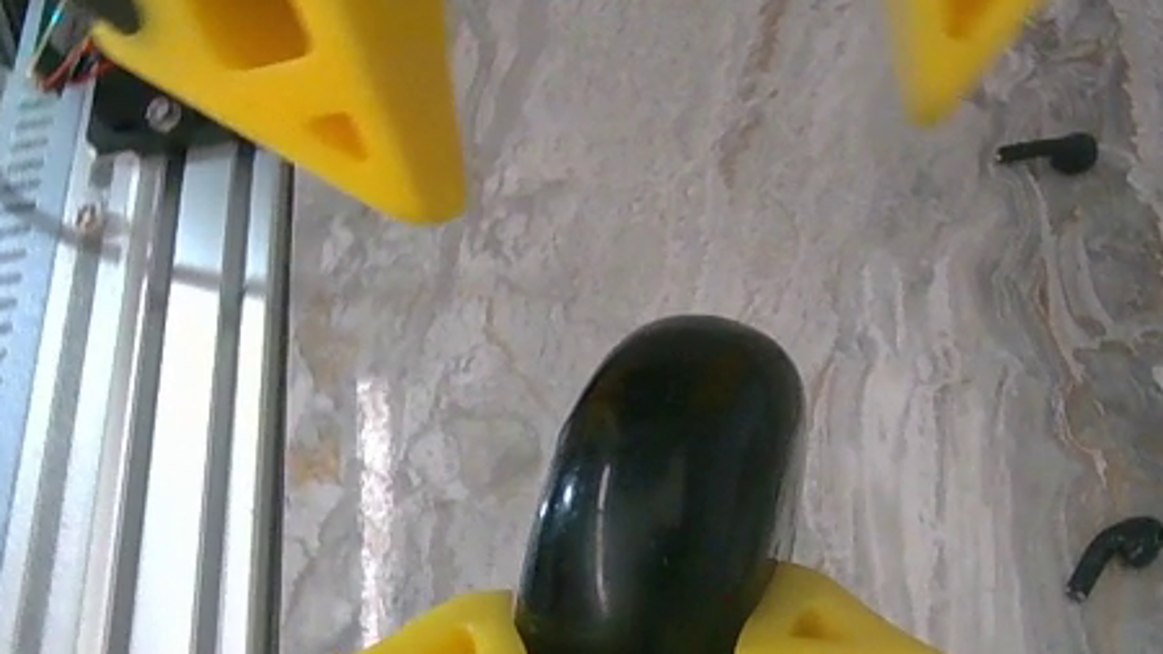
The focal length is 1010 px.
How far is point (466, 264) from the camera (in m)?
0.369
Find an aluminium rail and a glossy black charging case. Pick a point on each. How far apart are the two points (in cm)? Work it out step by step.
Aluminium rail: pixel (146, 394), depth ≈ 36.2 cm
Glossy black charging case: pixel (662, 549), depth ≈ 8.1 cm
Difference across the image ≈ 17.4 cm
Depth difference = 36.2 - 8.1 = 28.1 cm
Straight-line distance = √(difference across the image² + depth difference²) = √(17.4² + 28.1²) = 33.1 cm
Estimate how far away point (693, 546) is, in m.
0.081
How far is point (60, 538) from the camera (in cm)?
34.0
